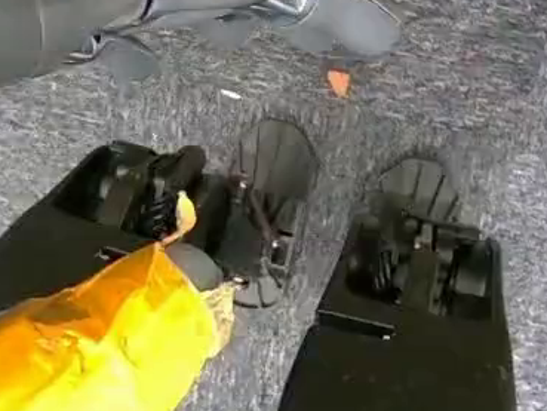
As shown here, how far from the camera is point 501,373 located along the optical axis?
28.4cm

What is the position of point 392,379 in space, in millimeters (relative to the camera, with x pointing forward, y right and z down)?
(280, 51, 75)

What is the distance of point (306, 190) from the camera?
0.80 meters

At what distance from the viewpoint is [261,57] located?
2.544 ft

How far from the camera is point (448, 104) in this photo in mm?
739

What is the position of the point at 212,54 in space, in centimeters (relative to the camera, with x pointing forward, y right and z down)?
(78.8, -7.7, -18.9)

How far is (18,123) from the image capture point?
2.865ft

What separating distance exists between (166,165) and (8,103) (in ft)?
1.94

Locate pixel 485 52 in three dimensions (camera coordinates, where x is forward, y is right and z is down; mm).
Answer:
(717, 236, -171)

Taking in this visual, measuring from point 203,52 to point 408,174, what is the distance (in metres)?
0.29

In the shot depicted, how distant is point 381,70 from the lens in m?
0.75

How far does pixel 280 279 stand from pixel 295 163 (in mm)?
157

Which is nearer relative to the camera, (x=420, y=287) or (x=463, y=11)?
(x=420, y=287)

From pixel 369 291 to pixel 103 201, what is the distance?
15.7cm

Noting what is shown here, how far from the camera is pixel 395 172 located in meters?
0.77

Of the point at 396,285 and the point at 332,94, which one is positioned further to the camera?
the point at 332,94

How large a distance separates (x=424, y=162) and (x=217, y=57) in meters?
0.28

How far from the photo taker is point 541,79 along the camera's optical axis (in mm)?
710

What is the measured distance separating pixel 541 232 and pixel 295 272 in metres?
0.30

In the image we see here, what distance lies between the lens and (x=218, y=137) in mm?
812

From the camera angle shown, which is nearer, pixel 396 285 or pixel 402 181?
pixel 396 285
